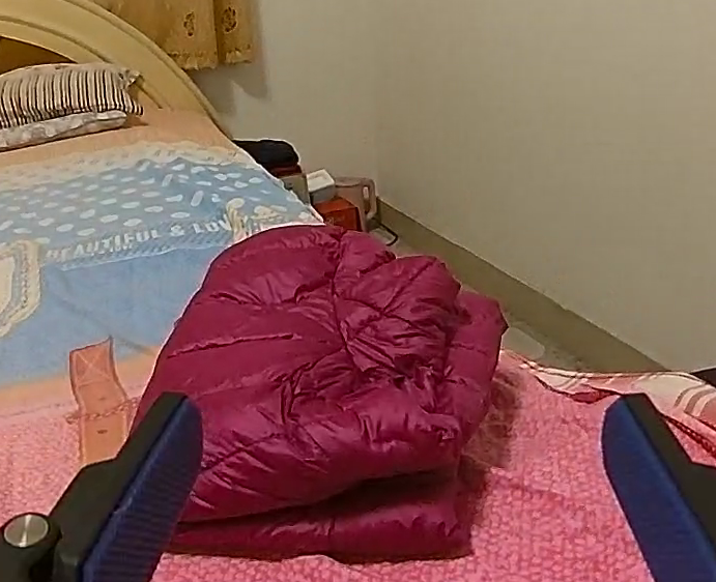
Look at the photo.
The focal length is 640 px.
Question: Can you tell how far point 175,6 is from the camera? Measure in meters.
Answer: 1.772

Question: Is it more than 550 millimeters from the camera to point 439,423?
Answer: No.

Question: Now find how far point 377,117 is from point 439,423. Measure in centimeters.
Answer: 197.1

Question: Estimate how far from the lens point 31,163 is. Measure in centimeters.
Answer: 129.8

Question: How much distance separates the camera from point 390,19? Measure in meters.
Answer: 1.933

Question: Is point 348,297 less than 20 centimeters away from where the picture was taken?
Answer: No.

